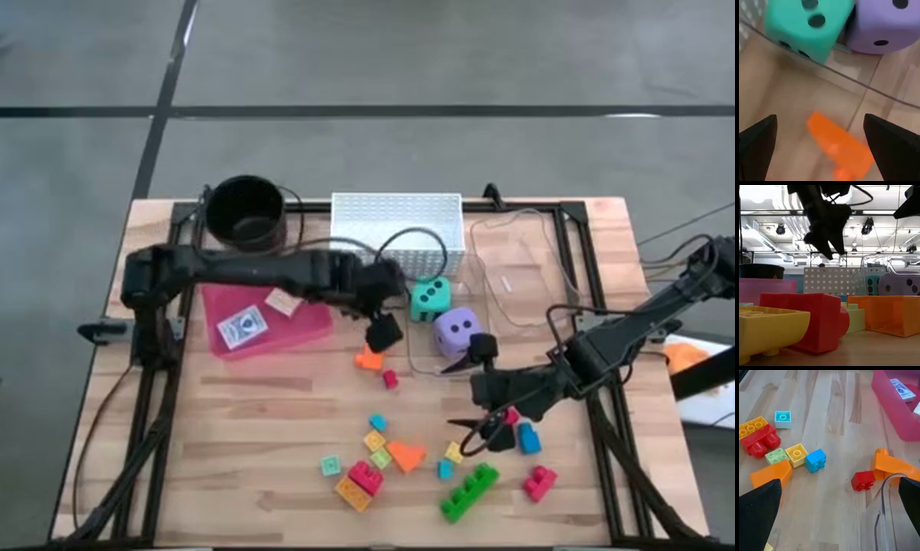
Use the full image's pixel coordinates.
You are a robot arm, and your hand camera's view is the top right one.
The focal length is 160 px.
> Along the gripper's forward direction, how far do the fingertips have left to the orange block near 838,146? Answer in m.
About 0.066 metres
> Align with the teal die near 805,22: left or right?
Left
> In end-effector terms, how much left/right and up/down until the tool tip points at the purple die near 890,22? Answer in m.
0.076 metres to the right, 0.066 metres up
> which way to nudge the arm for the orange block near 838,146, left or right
Right
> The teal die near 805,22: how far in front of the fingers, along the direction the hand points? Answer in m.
About 0.073 metres
